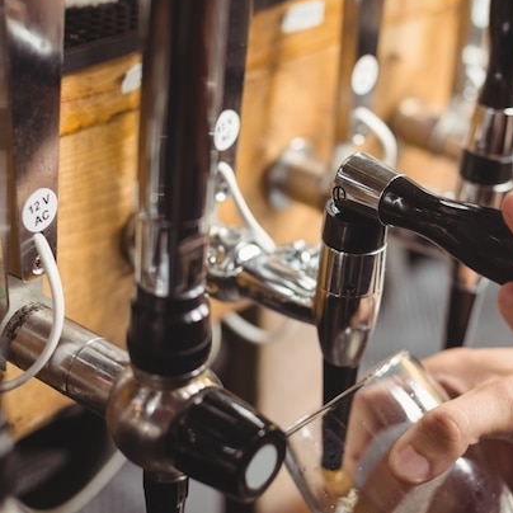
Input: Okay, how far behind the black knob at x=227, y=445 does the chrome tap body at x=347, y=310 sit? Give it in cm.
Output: 10.2 centimetres
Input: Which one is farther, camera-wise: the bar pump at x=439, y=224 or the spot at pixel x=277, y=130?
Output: the spot at pixel x=277, y=130
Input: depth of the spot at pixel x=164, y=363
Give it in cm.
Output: 54.6 centimetres
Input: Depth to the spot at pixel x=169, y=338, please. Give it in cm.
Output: 54.2 centimetres
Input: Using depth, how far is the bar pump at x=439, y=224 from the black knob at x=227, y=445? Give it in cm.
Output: 12.4 centimetres
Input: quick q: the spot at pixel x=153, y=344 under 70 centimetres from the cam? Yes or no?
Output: yes
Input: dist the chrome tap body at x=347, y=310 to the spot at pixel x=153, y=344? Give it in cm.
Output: 11.9 centimetres
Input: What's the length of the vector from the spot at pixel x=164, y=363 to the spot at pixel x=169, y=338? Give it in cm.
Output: 1.1 centimetres
